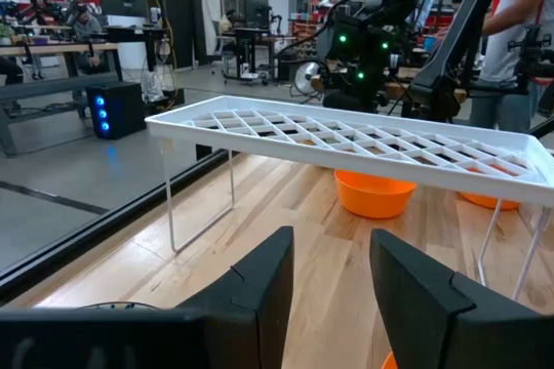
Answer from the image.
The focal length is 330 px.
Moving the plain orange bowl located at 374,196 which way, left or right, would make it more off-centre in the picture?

Right.

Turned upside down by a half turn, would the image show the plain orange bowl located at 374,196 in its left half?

Yes.

